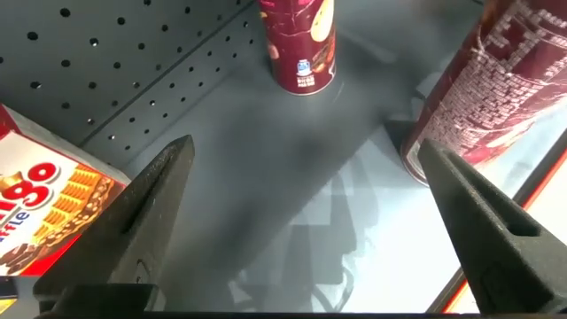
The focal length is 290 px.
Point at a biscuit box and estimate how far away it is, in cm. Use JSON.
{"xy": [44, 213], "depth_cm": 19.9}
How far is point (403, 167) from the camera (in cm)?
25.8
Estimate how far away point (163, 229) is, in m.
0.094
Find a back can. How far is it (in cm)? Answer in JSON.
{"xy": [299, 44], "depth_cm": 23.5}
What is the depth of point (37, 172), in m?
0.179
